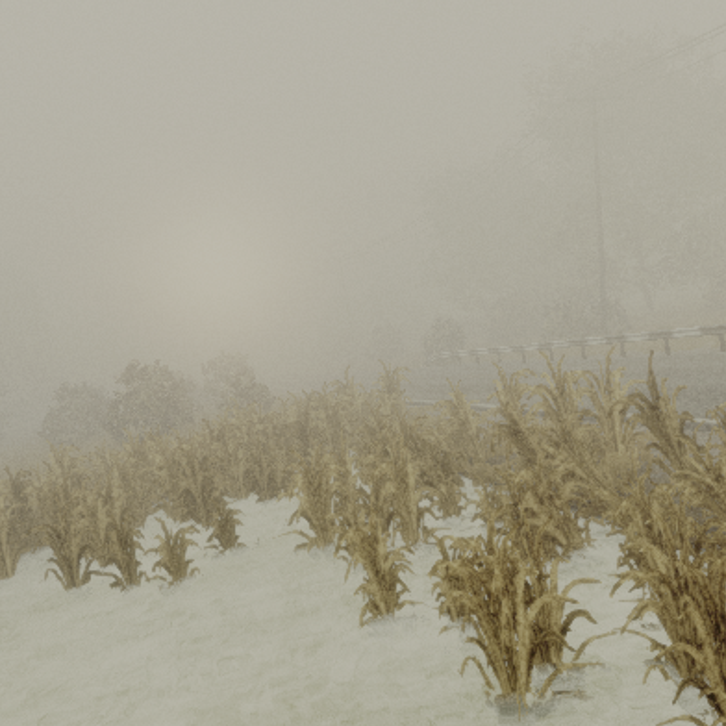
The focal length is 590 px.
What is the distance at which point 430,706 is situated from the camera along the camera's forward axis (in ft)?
17.8

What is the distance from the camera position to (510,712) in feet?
15.0

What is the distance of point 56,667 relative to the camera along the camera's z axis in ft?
23.8

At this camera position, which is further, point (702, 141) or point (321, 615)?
point (702, 141)

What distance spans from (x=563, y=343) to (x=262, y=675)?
2150cm

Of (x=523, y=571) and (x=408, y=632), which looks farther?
(x=408, y=632)

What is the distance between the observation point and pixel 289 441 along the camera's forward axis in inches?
540

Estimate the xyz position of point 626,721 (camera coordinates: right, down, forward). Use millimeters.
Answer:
(2180, 2991, 4818)

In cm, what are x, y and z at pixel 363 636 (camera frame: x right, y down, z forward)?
(0, 335, 696)

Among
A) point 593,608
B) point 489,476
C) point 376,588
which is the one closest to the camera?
point 376,588

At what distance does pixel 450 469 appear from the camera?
32.3 feet

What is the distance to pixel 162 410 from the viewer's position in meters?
25.6

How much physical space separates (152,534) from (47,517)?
2.08 metres

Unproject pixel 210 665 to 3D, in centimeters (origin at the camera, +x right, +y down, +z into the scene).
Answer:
(-188, 373, 686)

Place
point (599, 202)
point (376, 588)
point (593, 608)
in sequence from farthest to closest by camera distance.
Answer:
1. point (599, 202)
2. point (593, 608)
3. point (376, 588)

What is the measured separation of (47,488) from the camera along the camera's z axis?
10809 millimetres

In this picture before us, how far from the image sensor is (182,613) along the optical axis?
8.39m

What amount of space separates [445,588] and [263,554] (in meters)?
5.33

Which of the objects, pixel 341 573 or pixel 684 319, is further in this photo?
pixel 684 319

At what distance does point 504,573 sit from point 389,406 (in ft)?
34.8
